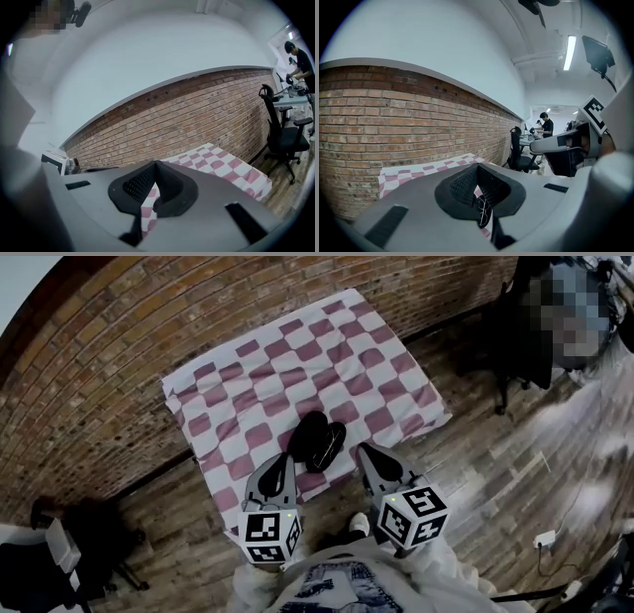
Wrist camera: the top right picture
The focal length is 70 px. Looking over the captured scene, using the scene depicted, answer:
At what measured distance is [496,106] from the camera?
3.965 ft

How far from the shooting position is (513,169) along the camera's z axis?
1179 mm

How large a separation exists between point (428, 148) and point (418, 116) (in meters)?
0.260

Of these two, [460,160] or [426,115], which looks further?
[460,160]

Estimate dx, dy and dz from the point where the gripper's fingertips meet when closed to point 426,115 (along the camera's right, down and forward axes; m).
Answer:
(-0.385, -0.135, 0.387)

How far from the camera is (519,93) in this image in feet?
5.977

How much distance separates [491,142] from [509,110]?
2.446 feet

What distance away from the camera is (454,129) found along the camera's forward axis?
68.1 cm

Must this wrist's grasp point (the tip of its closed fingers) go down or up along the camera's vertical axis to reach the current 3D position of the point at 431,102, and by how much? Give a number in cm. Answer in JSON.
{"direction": "up", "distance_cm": 24.1}

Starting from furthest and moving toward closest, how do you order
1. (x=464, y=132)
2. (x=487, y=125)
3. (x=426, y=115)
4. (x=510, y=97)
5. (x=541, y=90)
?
(x=541, y=90) > (x=510, y=97) > (x=487, y=125) > (x=464, y=132) > (x=426, y=115)

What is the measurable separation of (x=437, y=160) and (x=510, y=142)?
1896 millimetres

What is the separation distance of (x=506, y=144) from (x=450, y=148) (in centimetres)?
147.7

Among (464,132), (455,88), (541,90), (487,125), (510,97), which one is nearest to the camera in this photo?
(455,88)

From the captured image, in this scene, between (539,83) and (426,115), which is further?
(539,83)

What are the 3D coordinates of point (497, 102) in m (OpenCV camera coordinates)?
(0.291, -0.338, 0.994)

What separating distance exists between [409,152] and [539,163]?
289.7 cm

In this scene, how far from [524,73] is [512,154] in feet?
8.997

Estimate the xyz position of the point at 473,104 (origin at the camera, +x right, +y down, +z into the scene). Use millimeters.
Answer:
(-38, -254, 833)

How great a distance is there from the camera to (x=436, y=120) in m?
0.558

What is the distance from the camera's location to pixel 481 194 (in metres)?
0.306

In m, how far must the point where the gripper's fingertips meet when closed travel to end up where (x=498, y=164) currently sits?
1.704

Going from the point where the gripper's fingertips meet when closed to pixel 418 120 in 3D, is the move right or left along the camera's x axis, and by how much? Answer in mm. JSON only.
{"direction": "left", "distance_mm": 427}

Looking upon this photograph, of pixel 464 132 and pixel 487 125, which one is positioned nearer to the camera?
pixel 464 132

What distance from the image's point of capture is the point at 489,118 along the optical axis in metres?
1.080

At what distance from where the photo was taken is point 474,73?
623 millimetres

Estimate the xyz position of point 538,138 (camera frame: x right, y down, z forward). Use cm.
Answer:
(174.2, 32.2, 174.3)

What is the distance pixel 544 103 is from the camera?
214.0 centimetres
